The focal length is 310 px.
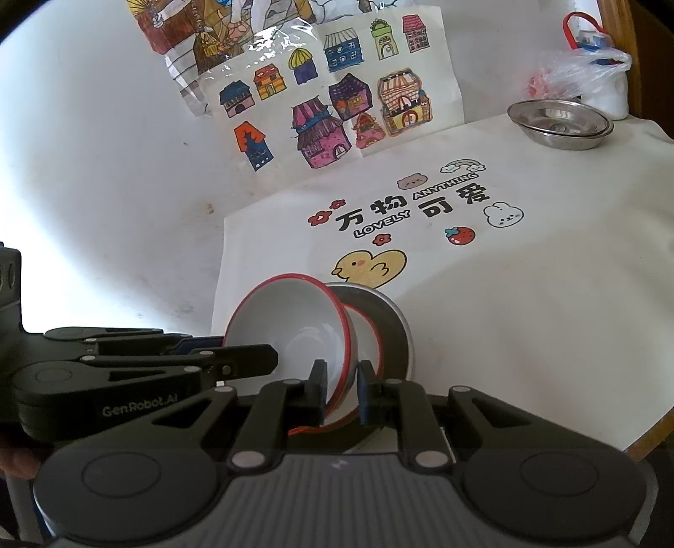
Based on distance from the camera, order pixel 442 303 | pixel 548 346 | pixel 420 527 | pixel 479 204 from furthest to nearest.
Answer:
pixel 479 204 > pixel 442 303 > pixel 548 346 > pixel 420 527

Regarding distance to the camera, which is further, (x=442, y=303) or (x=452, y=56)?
(x=452, y=56)

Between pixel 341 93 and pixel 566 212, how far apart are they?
0.343 metres

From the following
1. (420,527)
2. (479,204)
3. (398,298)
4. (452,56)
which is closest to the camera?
(420,527)

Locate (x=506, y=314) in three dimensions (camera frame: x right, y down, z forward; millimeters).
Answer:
(122, 16, 208)

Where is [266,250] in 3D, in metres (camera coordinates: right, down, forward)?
(-0.094, -0.053, 0.383)

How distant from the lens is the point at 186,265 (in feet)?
1.816

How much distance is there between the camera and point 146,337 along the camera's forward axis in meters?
0.159

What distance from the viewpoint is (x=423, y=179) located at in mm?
366

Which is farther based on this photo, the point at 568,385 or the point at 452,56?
the point at 452,56

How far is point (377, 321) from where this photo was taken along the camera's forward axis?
18.8 centimetres

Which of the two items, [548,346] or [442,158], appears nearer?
[548,346]

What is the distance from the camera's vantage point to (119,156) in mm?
380

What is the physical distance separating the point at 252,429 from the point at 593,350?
21.5cm

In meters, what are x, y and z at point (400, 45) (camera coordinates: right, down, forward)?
(0.088, -0.368, 0.351)

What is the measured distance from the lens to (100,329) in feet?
0.530

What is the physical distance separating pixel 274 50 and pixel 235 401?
0.452 meters

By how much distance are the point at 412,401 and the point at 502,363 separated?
0.448ft

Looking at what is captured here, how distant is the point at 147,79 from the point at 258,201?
284 millimetres

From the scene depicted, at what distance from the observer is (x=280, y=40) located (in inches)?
12.73

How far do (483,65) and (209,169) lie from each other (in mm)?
486

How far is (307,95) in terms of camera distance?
0.389 metres

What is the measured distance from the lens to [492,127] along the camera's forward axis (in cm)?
40.5
